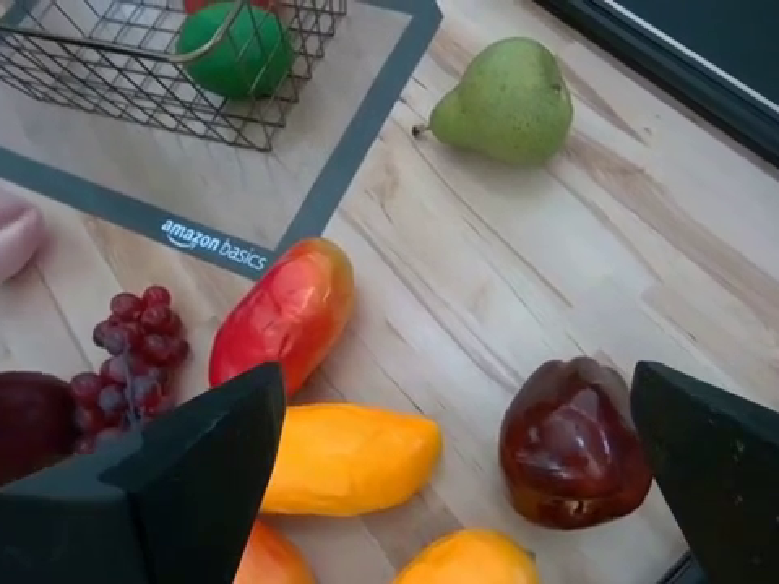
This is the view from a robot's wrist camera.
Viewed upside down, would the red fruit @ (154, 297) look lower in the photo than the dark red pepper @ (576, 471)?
Yes.
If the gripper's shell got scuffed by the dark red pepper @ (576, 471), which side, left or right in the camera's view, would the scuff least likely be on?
Left.
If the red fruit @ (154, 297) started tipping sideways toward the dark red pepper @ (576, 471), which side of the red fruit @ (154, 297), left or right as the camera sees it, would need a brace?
Right.
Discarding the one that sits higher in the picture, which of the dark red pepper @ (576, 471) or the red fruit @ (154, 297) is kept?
The dark red pepper.
